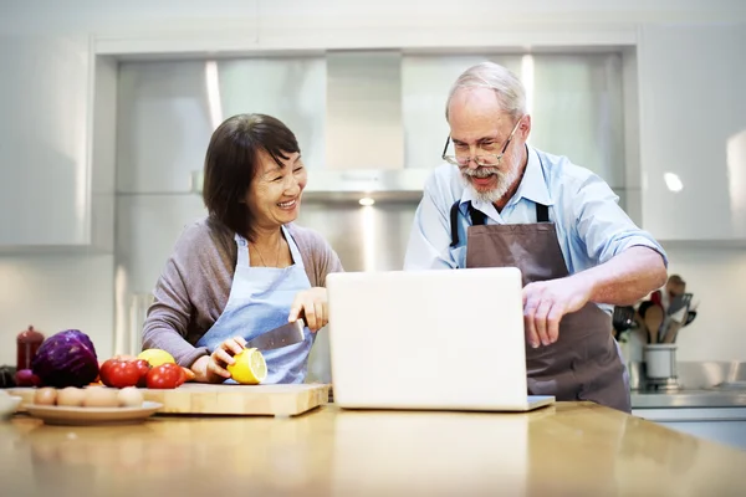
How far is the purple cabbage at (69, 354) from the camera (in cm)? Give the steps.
Opposite edges: (32, 362), (98, 361)
True span ≈ 10.8 cm
Span in pixels = √((98 - 32)² + (362 - 361)²) = 66 px
Focal length ≈ 860 px
Depth = focal length × true span / span in pixels = 860 × 10.8 / 66 = 140.7 cm
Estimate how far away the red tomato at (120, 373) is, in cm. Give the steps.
Opposite edges: (99, 374), (141, 374)
True span ≈ 7.2 cm
Span in pixels = 141 - 99 = 42 px
Depth = focal length × true span / span in pixels = 860 × 7.2 / 42 = 147.4 cm
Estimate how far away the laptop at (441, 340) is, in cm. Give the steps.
Opposite edges: (336, 404), (554, 396)
True span ≈ 32.7 cm
Span in pixels = √((554 - 336)² + (404 - 396)²) = 218 px
Depth = focal length × true span / span in pixels = 860 × 32.7 / 218 = 129.0 cm
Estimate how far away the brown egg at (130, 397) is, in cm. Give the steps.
Opposite edges: (117, 396), (143, 396)
True span ≈ 3.4 cm
Span in pixels = 143 - 117 = 26 px
Depth = focal length × true span / span in pixels = 860 × 3.4 / 26 = 112.5 cm
